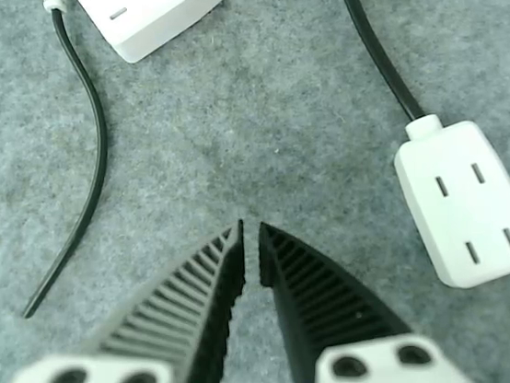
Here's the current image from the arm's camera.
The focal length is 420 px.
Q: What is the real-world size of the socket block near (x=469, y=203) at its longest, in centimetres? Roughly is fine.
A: around 6 centimetres
